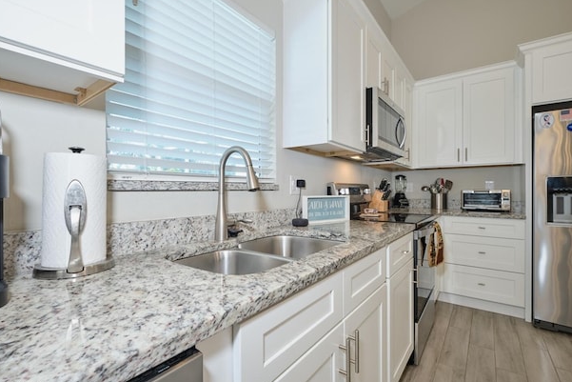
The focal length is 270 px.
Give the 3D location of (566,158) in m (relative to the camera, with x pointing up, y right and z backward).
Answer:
(0.24, 2.13, -2.04)

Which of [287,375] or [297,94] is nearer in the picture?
[287,375]

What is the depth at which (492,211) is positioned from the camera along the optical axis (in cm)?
273

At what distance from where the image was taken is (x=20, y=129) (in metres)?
0.74

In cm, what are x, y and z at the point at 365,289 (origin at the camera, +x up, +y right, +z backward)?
(-41, 33, -110)

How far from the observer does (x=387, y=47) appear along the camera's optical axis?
2248 mm

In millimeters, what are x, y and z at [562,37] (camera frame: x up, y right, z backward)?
(1198, 2162, -2123)

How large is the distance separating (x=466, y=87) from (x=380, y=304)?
272cm

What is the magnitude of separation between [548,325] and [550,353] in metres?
0.41

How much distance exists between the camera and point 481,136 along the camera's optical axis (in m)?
2.79

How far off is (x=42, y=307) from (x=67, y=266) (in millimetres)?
197

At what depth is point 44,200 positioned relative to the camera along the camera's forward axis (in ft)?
2.27

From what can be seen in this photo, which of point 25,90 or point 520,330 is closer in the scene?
point 25,90

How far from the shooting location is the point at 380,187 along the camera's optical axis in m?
2.70

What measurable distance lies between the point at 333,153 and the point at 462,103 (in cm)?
186

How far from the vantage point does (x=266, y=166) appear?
1625 mm

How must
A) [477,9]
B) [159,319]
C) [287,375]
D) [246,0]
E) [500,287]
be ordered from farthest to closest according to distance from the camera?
[477,9]
[500,287]
[246,0]
[287,375]
[159,319]

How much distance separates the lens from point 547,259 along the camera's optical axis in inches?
82.9

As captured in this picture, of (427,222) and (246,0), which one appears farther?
(427,222)

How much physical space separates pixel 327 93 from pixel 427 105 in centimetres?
212

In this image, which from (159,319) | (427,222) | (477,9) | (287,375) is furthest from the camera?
(477,9)

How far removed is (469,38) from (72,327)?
4158mm

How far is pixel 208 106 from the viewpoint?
1.29 meters
